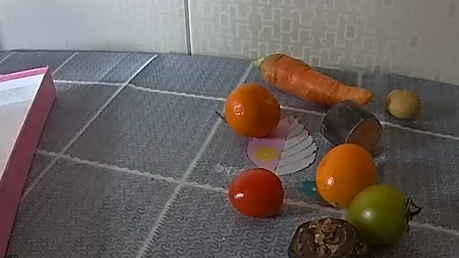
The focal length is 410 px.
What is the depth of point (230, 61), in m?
0.399
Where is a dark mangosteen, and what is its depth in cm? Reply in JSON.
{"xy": [330, 255], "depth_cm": 19.2}
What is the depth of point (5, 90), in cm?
32.9
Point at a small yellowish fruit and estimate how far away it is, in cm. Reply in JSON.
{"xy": [403, 103], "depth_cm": 31.6}
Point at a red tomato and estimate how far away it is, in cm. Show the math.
Pixel: (256, 192)
Endpoints: (228, 193), (284, 193)
Span in the image = 284 - 228 = 56 px
Real span ≈ 3.2 cm
Depth = focal length × real span / span in the image = 410 × 3.2 / 56 = 23.4 cm
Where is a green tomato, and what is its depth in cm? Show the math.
Pixel: (378, 212)
Endpoints: (358, 193), (403, 233)
Span in the image = √((403 - 358)² + (233 - 193)²) = 60 px
Real span ≈ 3.3 cm
Depth = focal length × real span / span in the image = 410 × 3.3 / 60 = 22.6 cm
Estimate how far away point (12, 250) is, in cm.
21.1
